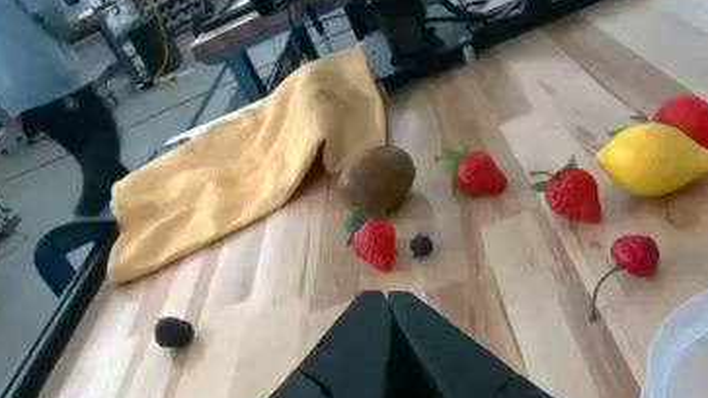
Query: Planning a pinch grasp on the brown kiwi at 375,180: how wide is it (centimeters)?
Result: 6.0 centimeters
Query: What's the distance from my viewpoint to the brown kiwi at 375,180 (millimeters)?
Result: 485 millimeters.
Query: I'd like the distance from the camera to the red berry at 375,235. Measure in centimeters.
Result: Maybe 43.1 centimeters.
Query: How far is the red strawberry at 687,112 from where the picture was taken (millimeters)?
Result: Depth: 384 millimeters.
